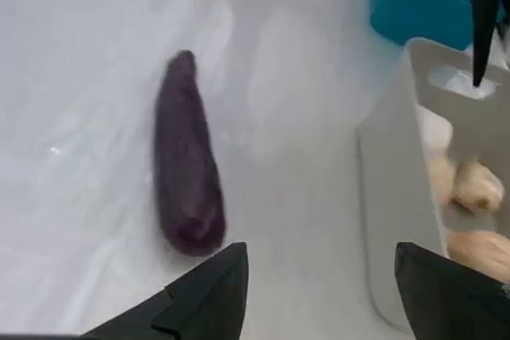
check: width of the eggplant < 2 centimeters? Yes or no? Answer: no
